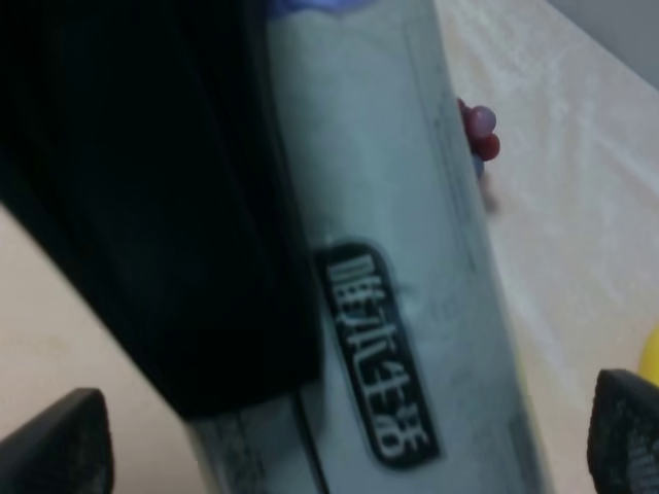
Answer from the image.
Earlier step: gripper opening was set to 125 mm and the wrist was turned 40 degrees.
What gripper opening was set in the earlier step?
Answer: 125 mm
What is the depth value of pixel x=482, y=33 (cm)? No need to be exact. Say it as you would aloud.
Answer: Forty-seven centimetres
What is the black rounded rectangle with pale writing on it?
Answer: It's a label with Chinese characters.
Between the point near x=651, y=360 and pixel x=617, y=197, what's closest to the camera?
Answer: The point near x=651, y=360
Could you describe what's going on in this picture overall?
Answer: A pale silvery-grey object with a black label and a large dark shape beside it fill most of the close-up view. Behind them is a light-coloured surface with a few small round reddish-purple things and a bit of something yellow at the right edge. Dark gripper tips show at the lower corners, and much of the picture is blurry.
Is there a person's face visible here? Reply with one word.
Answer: No
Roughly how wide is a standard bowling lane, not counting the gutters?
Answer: About 1.05 metres
